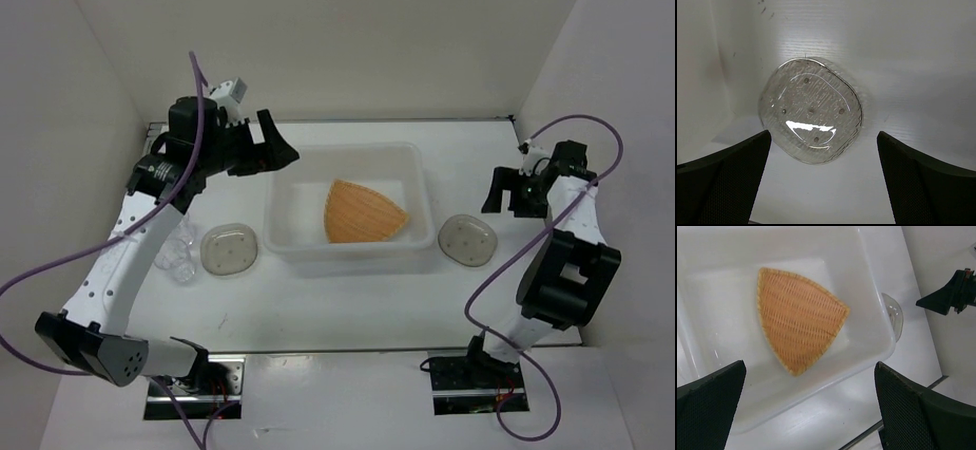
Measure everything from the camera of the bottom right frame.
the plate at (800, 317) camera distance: 50.0 cm.
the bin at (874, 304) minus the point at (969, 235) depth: -15.1 cm.
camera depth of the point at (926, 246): 74.0 cm.
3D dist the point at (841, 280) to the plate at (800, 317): 14.0 cm.
